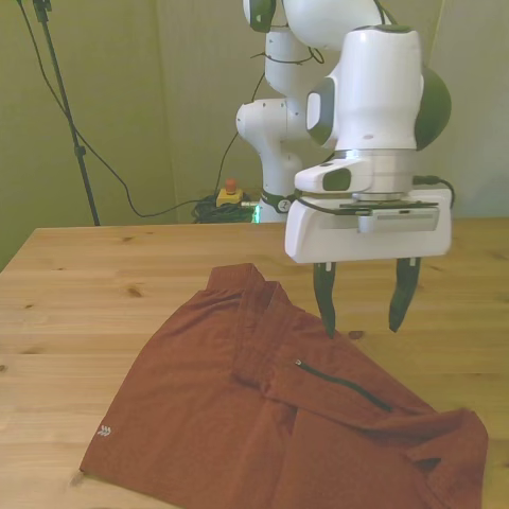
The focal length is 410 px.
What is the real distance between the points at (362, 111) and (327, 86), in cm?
7.5
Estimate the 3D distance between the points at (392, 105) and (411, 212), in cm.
12.7
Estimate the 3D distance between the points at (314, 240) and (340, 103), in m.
0.16
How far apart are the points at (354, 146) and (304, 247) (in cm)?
12.1
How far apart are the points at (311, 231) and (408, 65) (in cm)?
19.1
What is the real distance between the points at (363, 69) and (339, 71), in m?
0.06
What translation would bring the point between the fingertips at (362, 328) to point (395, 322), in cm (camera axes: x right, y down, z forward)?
4.0, -0.7, -0.3
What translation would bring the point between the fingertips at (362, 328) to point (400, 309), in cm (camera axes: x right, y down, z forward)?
4.3, -2.5, -1.1
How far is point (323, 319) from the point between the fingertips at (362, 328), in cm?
5.1
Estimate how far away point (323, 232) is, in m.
0.46
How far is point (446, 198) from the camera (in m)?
0.47
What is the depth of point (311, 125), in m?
0.53
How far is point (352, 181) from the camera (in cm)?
43.8
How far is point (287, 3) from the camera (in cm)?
63.4
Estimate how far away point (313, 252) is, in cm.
46.7
